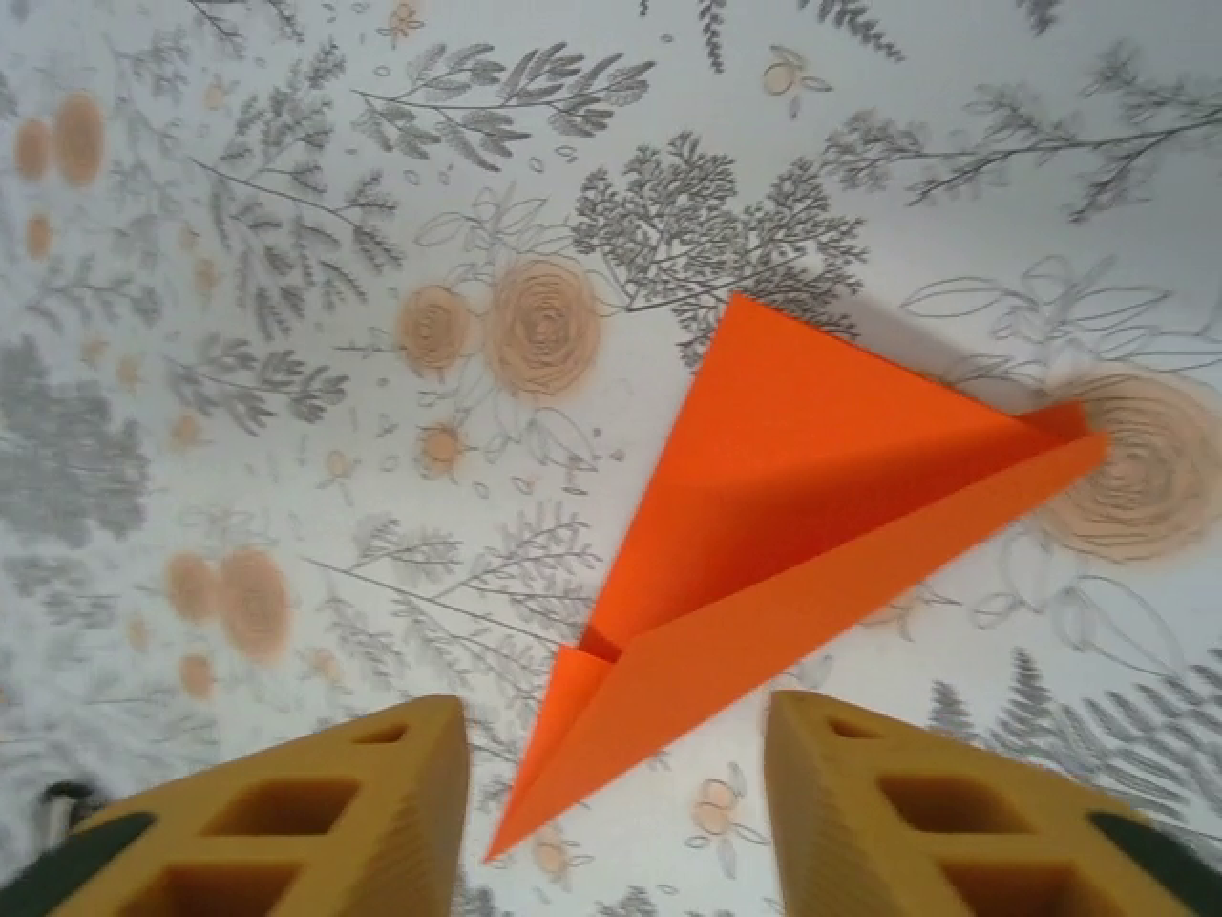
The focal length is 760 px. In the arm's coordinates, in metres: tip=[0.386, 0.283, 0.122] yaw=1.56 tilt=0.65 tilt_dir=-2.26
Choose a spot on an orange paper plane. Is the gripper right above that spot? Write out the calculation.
Orange paper plane: at (825, 476)
Spot straight below the gripper: (815, 585)
Error right in the image ~ -0.002 m
Error up in the image ~ 0.023 m
Image right, in the arm's axes = (cos(yaw), sin(yaw)) = (cos(1.56), sin(1.56)) = (0.011, 1.000)
Image up, in the arm's axes = (-sin(yaw), cos(yaw)) = (-1.000, 0.011)
Move = error right * image right + error up * image up = -0.002 * (0.011, 1.000) + 0.023 * (-1.000, 0.011) = (-0.023, -0.002) m
New position = tip + move = (0.386, 0.283) + (-0.023, -0.002) = (0.363, 0.281) m
Length of the move = sqrt((-0.023)**2 + (-0.002)**2) = 0.023 m
Lined up (within 0.02 m)? 0.023 >= 0.02, so no
